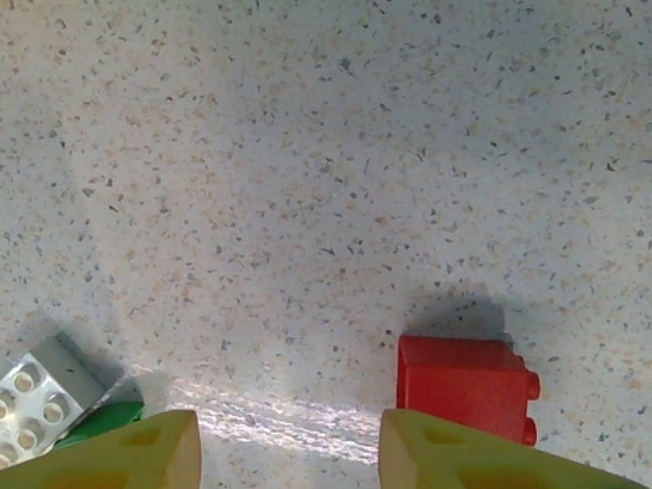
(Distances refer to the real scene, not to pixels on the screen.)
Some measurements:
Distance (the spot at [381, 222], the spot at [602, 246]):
7.8 centimetres
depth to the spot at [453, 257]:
20.6 centimetres
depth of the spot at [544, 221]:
20.2 centimetres
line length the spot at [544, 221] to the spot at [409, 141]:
5.6 centimetres
